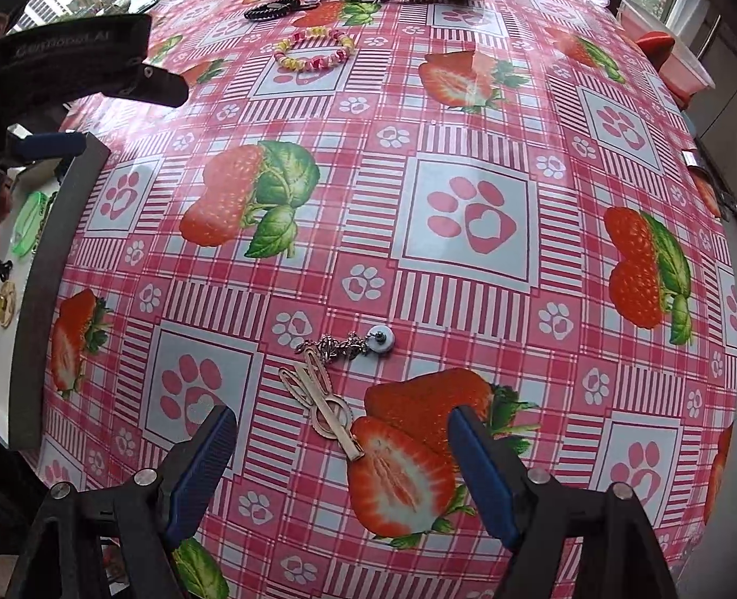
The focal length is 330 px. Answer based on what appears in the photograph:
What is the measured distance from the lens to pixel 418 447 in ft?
0.436

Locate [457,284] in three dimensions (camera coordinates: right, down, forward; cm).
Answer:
(4.2, -0.7, 15.0)

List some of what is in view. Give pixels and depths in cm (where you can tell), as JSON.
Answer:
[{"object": "chain", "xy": [331, 348]}, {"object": "counter", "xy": [455, 95], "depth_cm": 18.5}]

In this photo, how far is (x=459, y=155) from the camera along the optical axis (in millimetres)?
170

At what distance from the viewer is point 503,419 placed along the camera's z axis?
0.133 m

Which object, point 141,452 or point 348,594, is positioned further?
point 141,452

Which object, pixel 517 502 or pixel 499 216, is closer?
pixel 517 502

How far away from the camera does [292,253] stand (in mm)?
164

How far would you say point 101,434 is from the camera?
0.491ft

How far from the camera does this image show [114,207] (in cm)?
19.3

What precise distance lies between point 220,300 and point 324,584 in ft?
0.528

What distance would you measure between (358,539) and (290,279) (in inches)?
5.23

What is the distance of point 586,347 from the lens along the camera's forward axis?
0.447 ft

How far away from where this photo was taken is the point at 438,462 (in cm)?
13.0

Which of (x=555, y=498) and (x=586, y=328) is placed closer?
(x=555, y=498)

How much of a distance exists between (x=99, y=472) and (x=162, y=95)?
0.772 ft

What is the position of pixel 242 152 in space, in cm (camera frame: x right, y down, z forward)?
(-8.0, -9.9, 18.9)

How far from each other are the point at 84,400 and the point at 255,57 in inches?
12.43
